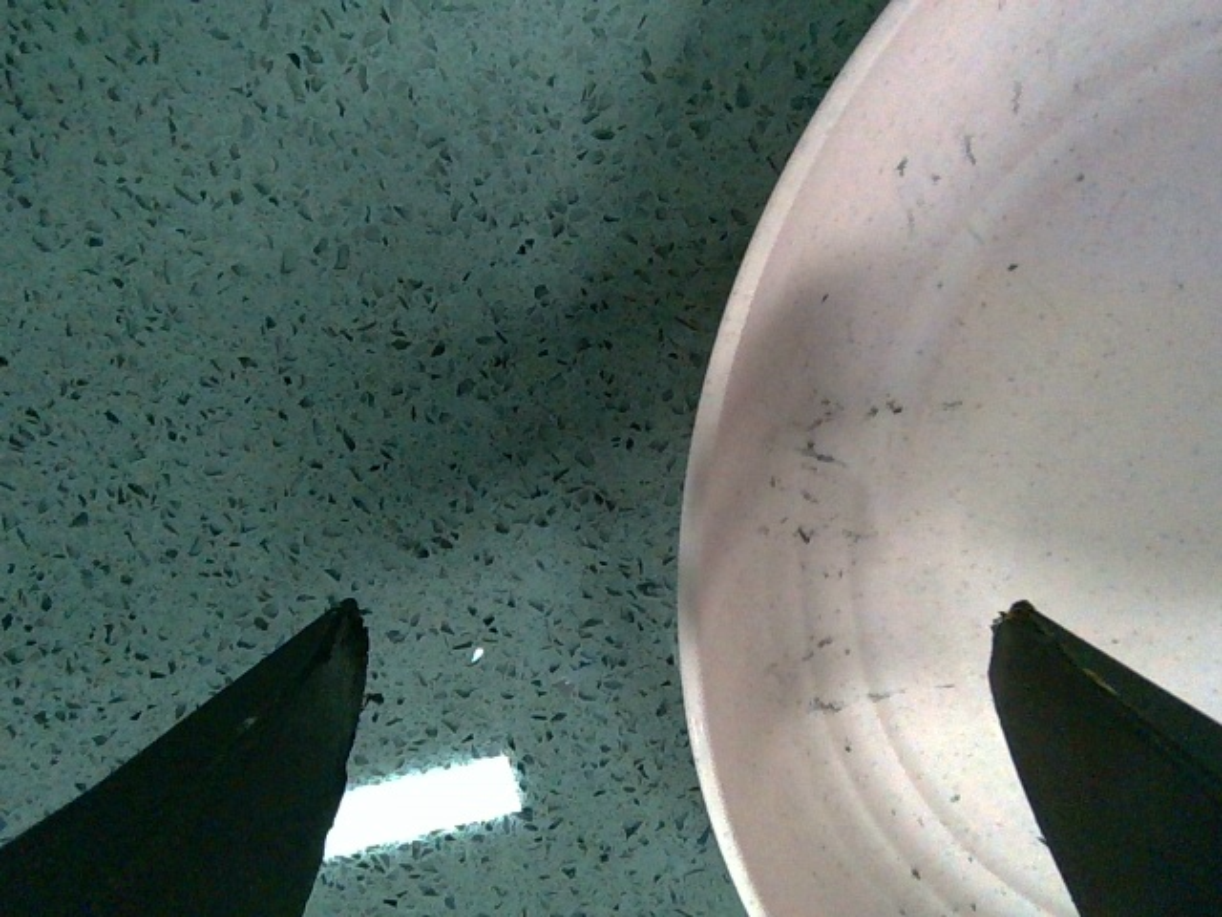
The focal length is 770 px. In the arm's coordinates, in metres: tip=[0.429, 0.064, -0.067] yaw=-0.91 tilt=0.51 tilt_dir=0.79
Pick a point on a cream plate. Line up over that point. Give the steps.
Cream plate: pixel (961, 405)
Going straight down, the gripper lands at: (676, 629)
Offset right in the picture ≈ 0.045 m
Offset up in the picture ≈ 0.032 m
Picture right, in the arm's axes = (cos(yaw), sin(yaw)) = (cos(-0.91), sin(-0.91)) = (0.614, -0.790)
Picture up, in the arm's axes = (-sin(yaw), cos(yaw)) = (0.790, 0.614)
Move = offset right · picture right + offset up · picture up = 0.045 · (0.614, -0.790) + 0.032 · (0.790, 0.614) = (0.053, -0.016) m
Goal = tip + move = (0.429, 0.064) + (0.053, -0.016) = (0.482, 0.048) m
Distance to move = √(0.053² + (-0.016)²) = 0.055 m
Lined up before moving (within 0.02 m)? 0.055 ≥ 0.02, so no
